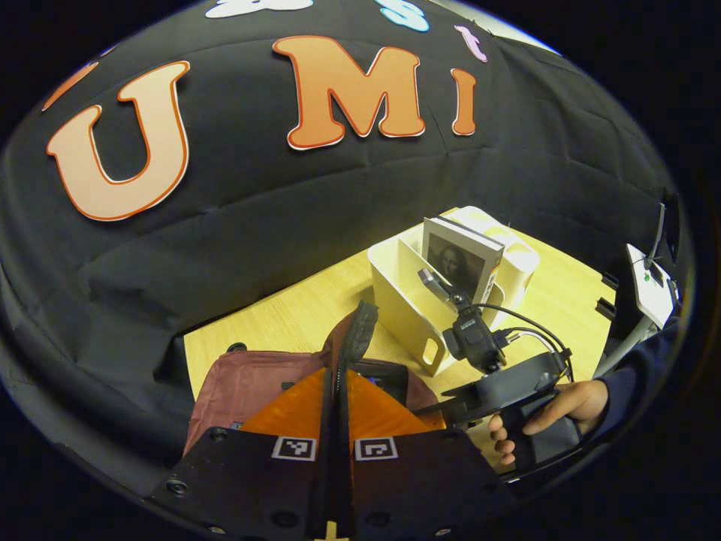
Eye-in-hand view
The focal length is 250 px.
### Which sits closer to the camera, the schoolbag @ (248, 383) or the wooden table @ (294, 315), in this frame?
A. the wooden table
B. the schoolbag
B

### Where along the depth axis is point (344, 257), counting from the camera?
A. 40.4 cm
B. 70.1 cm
B

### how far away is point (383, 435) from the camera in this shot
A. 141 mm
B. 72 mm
B

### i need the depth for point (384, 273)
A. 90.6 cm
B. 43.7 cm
B

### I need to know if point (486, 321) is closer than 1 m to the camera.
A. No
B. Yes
B

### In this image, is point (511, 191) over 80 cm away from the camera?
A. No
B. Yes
B

